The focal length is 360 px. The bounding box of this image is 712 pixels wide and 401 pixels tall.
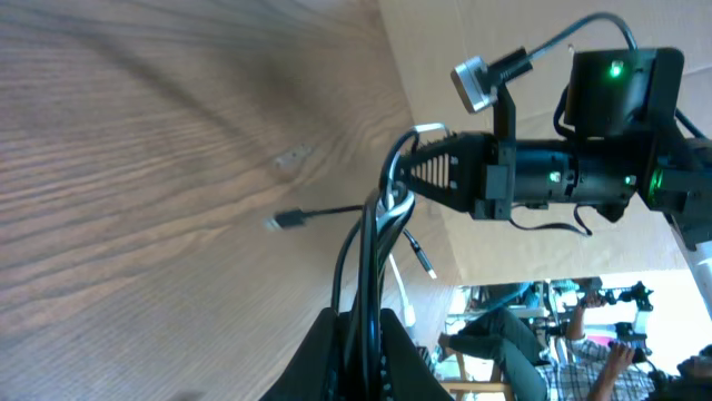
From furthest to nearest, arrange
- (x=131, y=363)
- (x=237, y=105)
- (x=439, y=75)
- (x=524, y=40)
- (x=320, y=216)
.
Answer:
(x=439, y=75)
(x=524, y=40)
(x=320, y=216)
(x=237, y=105)
(x=131, y=363)

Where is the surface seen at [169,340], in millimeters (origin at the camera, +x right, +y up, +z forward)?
(-163, -120, 309)

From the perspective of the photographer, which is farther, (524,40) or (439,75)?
(439,75)

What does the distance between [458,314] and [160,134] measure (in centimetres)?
286.2

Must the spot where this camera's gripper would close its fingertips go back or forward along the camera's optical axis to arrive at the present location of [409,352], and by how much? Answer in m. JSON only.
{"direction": "back", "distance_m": 0.026}

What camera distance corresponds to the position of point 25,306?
0.768 ft

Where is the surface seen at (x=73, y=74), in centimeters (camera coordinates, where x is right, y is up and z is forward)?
(-22.5, 10.0, 28.2)

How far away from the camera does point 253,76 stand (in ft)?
1.487

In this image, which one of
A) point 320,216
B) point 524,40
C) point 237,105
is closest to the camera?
point 237,105

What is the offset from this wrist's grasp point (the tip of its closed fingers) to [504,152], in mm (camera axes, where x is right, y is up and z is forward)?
(112, 71, 178)

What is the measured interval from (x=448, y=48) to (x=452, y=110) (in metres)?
0.141

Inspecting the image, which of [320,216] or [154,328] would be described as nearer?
[154,328]

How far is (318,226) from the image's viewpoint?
0.515 metres

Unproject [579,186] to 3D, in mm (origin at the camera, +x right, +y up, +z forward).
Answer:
(179, 12, 292)

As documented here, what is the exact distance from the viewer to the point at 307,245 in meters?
0.486

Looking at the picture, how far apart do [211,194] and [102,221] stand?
10.6 cm

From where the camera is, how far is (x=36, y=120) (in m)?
0.257

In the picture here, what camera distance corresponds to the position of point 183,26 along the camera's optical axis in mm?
377

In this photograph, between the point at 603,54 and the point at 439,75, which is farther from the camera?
the point at 439,75

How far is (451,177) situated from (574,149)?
0.341ft

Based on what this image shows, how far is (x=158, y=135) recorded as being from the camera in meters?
0.333

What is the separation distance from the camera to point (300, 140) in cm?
51.5

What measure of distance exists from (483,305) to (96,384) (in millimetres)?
2877

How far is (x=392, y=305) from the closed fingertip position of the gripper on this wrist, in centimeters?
57.9

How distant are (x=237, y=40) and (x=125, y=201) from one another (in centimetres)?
24.8

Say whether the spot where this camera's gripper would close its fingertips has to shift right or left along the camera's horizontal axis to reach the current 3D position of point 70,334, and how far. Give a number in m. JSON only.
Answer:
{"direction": "left", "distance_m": 0.202}

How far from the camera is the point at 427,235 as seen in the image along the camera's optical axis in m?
0.860
